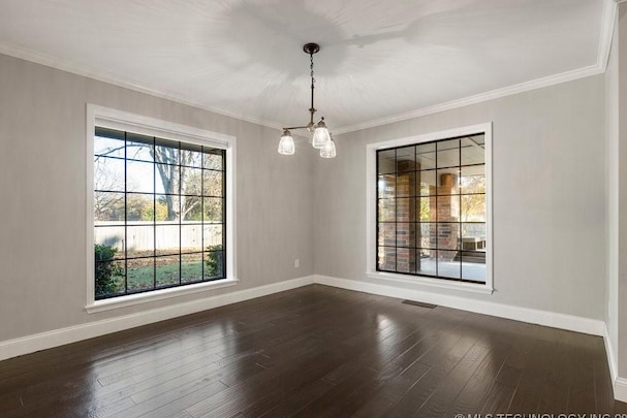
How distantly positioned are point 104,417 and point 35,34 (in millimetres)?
2920

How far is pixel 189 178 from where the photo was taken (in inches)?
170

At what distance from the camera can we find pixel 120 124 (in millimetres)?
3502

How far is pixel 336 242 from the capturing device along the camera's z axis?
213 inches

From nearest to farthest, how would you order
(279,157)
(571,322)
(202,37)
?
1. (202,37)
2. (571,322)
3. (279,157)

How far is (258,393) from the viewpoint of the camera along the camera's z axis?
217 cm

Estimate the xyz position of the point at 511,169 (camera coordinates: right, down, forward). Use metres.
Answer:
(2.29, -0.45, 3.72)

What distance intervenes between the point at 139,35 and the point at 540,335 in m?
4.57

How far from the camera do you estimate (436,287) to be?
432 centimetres

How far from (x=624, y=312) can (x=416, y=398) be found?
1.46m

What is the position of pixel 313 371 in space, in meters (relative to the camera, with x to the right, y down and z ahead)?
(0.00, 1.26, 2.49)

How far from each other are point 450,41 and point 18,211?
4002 millimetres

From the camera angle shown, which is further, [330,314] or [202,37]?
[330,314]

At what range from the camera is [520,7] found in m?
2.29

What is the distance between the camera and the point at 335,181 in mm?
5445

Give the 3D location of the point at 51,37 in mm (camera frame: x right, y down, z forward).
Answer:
(-2156, -1408, 2646)

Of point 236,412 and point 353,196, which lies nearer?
point 236,412

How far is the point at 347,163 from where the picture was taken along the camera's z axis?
530cm

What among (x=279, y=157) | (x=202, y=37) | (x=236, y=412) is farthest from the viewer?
(x=279, y=157)

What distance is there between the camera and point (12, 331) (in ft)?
9.04

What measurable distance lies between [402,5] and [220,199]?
3.25 metres

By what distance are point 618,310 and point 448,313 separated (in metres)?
1.93

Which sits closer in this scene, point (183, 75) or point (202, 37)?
point (202, 37)
